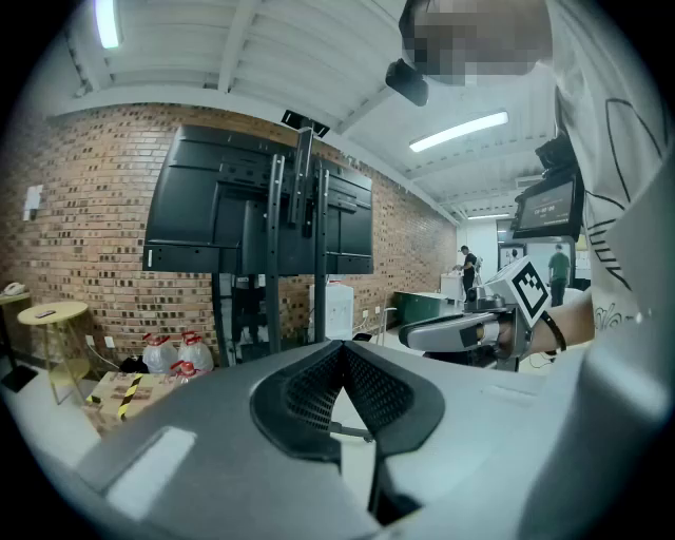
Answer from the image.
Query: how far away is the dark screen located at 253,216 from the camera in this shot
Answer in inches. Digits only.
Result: 23.0
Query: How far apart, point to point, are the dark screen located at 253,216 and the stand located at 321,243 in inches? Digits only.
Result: 11.7
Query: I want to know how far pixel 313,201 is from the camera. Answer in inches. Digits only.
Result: 27.1
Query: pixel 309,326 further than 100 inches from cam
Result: No
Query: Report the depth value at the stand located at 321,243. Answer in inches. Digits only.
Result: 25.9
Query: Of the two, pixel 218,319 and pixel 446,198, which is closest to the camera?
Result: pixel 218,319
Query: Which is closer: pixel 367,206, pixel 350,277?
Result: pixel 367,206
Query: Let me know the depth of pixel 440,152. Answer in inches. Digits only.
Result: 74.1
